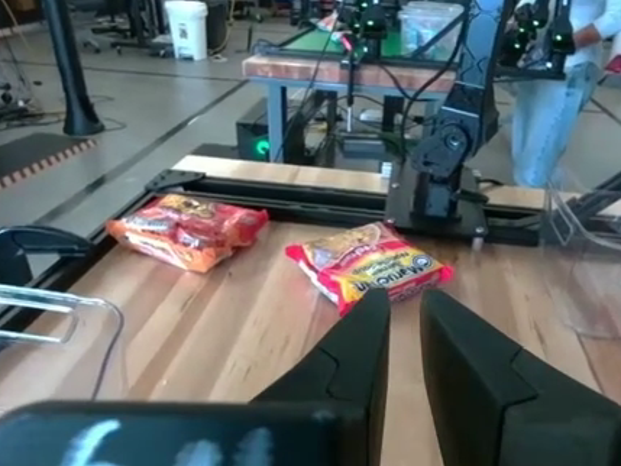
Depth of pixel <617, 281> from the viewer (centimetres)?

48.8 centimetres

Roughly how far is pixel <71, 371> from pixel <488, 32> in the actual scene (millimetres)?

494 millimetres

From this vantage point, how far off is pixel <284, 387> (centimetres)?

6.3 centimetres

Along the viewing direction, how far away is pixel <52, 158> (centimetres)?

309.3 centimetres

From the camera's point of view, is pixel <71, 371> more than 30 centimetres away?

yes

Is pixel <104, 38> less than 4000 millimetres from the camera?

no

